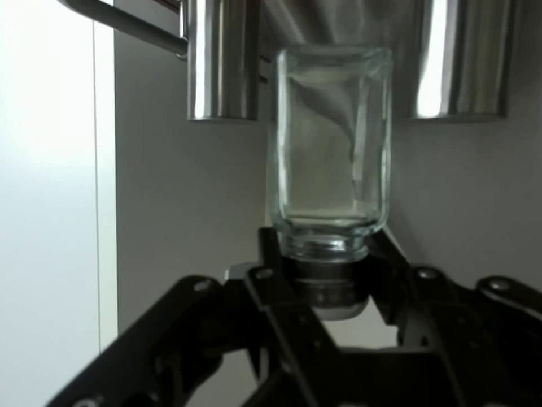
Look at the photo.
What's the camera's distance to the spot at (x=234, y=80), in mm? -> around 170 millimeters
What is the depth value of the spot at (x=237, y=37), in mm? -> around 169 millimeters
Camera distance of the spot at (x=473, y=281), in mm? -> around 232 millimeters
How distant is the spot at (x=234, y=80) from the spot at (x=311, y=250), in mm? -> around 77 millimeters
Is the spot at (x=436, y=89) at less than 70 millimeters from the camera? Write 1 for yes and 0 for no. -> 0
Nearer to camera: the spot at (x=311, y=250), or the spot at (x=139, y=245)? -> the spot at (x=311, y=250)
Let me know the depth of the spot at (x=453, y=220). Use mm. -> around 228 millimeters
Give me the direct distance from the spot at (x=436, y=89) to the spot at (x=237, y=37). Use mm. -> around 81 millimeters
